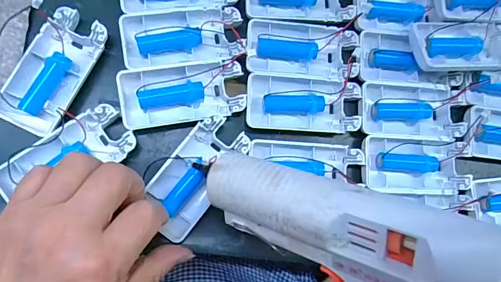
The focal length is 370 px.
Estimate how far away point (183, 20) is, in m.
0.287
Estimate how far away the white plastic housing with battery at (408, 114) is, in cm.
31.6
